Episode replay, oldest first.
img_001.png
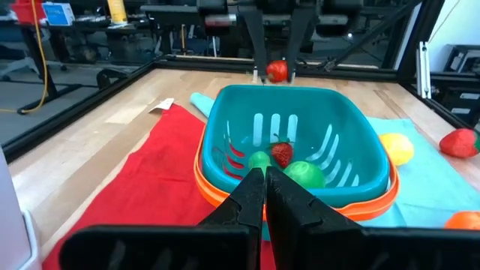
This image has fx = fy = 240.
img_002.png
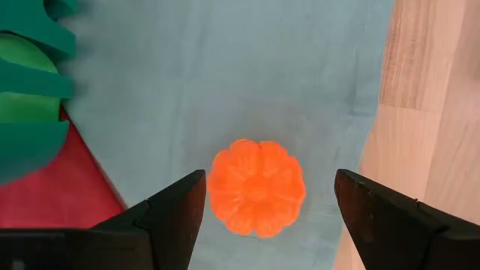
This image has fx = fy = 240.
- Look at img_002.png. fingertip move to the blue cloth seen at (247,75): Left by 1 cm, up by 4 cm, forward by 5 cm
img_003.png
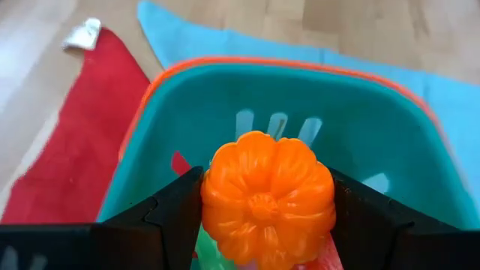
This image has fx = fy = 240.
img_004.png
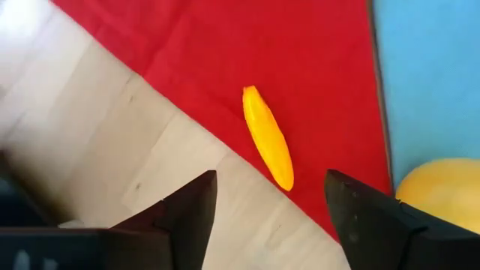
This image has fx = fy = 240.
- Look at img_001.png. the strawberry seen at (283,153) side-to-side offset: Right by 4 cm
